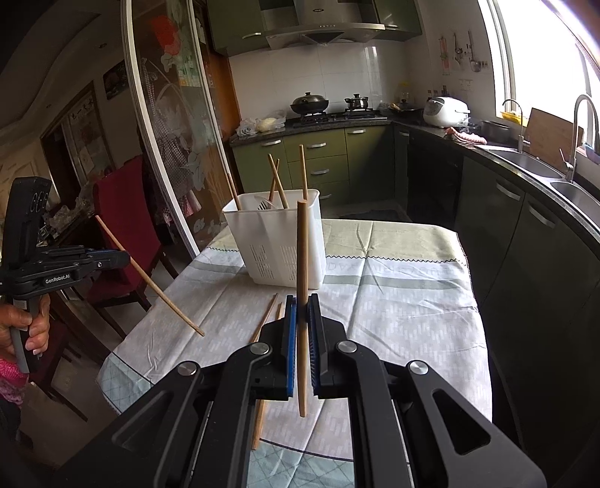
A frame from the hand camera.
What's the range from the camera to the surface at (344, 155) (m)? about 1.654 m
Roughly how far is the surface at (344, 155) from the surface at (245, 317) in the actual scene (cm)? about 159.3 cm
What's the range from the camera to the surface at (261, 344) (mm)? about 82 mm
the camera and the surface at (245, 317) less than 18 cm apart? no
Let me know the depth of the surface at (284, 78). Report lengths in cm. about 170.7 cm
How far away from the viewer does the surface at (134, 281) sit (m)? about 0.942 m
